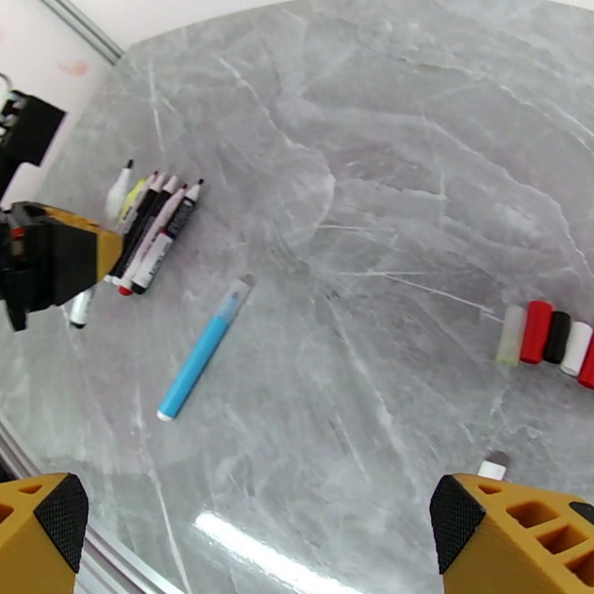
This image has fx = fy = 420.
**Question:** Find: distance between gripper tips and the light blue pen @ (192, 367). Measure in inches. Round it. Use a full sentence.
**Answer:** The separation between the fingertips and the light blue pen @ (192, 367) measures 10 inches.

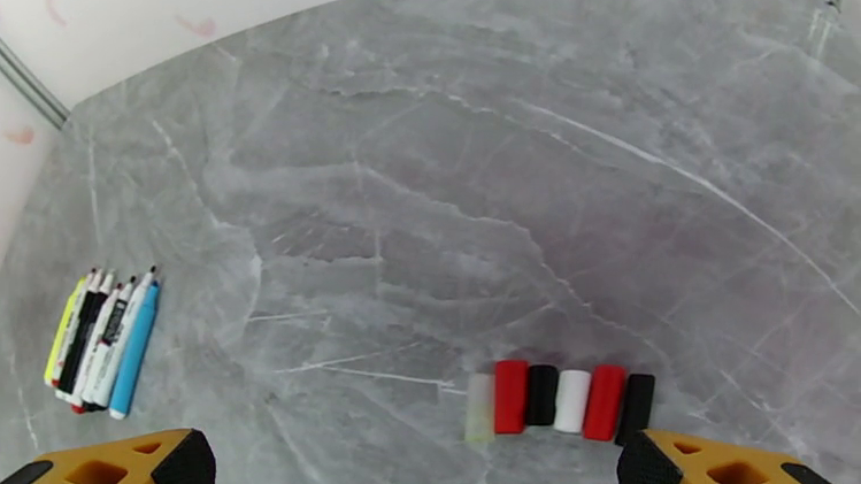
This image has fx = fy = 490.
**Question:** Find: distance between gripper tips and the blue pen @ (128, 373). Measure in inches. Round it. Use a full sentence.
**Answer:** The separation between the fingertips and the blue pen @ (128, 373) measures 13 inches.

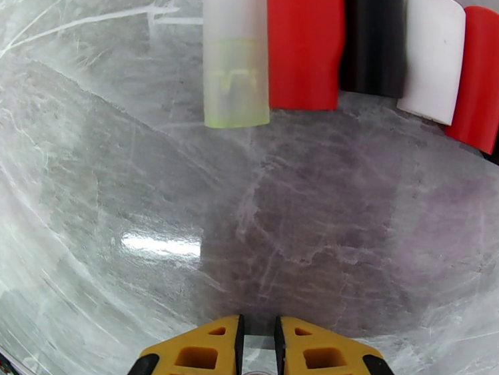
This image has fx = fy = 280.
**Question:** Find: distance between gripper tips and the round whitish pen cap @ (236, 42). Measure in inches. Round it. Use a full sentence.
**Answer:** The separation between the fingertips and the round whitish pen cap @ (236, 42) measures 3 inches.

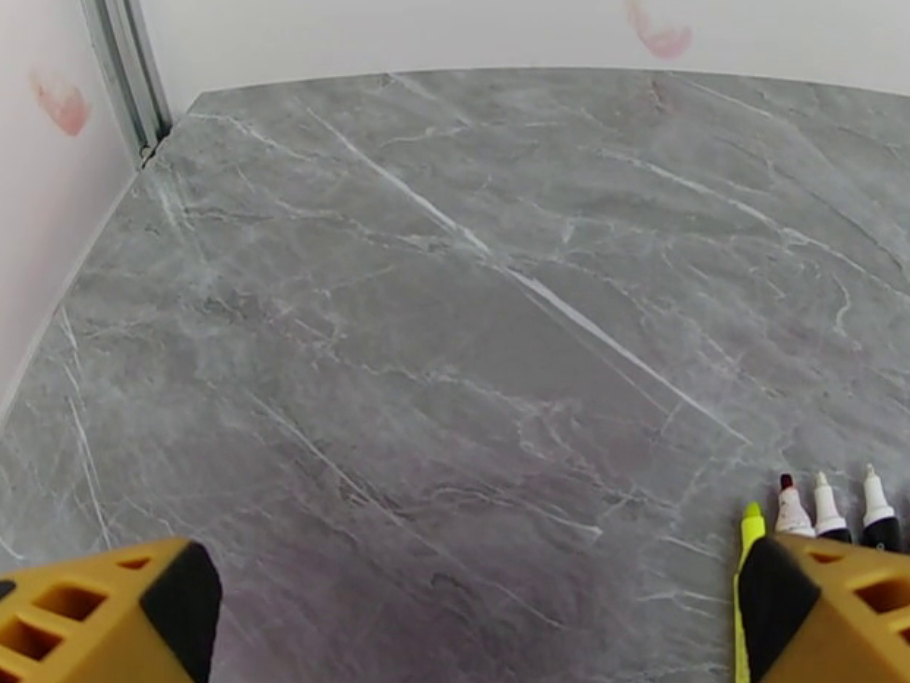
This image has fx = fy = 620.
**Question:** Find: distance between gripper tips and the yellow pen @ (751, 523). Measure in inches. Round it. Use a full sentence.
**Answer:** The separation between the fingertips and the yellow pen @ (751, 523) measures 5 inches.

